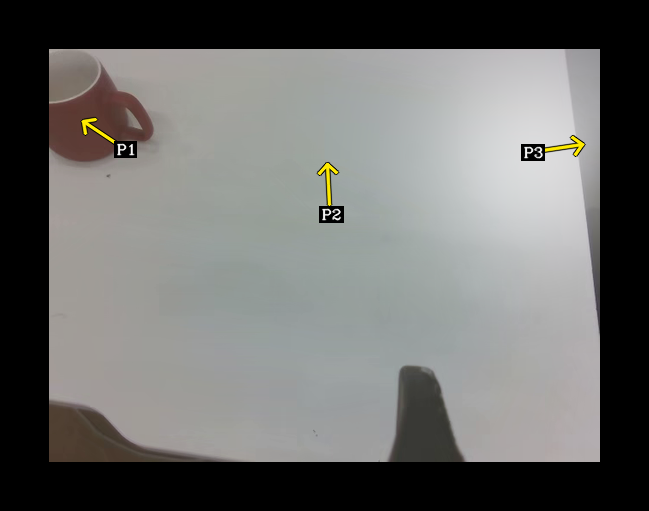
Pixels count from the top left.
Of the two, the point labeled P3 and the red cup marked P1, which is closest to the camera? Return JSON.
{"value": "red cup marked P1"}

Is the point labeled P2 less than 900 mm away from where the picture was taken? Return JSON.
{"value": true}

